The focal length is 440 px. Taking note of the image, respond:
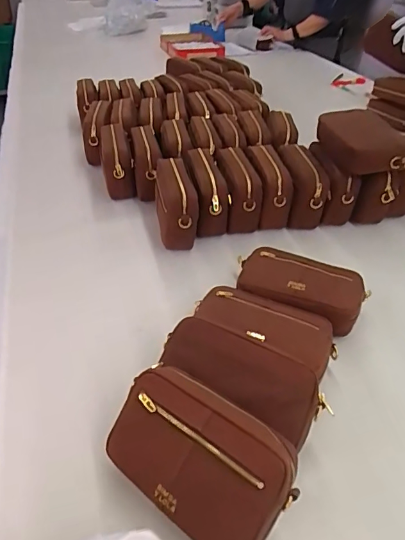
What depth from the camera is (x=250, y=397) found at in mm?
524

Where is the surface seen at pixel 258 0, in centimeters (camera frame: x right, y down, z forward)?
(30.2, -147.1, 236.2)

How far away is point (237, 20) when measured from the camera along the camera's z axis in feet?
7.550

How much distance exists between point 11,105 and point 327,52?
1517 mm

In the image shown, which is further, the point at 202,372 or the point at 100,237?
the point at 100,237

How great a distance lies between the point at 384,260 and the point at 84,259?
1.894 ft

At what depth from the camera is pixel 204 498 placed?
17.27 inches

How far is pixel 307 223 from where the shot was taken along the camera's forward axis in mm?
921

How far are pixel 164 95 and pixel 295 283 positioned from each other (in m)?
0.765

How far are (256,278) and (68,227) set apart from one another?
0.417 m

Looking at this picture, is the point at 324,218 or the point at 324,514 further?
the point at 324,218

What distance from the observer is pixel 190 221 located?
2.622 ft

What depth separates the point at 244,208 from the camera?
845 millimetres

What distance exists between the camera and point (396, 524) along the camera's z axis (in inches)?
20.36

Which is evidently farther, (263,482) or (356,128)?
(356,128)

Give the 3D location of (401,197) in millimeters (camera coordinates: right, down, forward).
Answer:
(401, -148, 912)

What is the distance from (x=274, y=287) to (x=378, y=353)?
0.598ft

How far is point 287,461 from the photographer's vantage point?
0.438 metres

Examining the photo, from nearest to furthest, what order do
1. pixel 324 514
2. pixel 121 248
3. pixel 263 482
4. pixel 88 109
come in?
pixel 263 482, pixel 324 514, pixel 121 248, pixel 88 109

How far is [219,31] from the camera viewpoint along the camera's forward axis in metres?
2.298

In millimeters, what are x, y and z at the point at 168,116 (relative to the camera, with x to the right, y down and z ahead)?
(-91, -400, 1123)

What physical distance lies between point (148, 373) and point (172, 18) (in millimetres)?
2615

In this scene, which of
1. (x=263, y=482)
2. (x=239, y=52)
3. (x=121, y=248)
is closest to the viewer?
(x=263, y=482)
